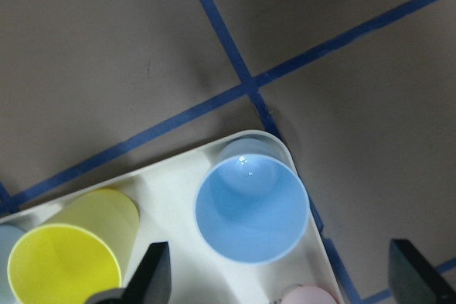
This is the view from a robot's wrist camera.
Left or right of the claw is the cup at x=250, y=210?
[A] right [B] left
B
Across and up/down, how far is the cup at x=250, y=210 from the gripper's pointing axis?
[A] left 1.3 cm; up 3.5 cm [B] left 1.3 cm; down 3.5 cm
B
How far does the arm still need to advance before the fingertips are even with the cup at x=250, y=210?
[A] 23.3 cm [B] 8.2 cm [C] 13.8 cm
C
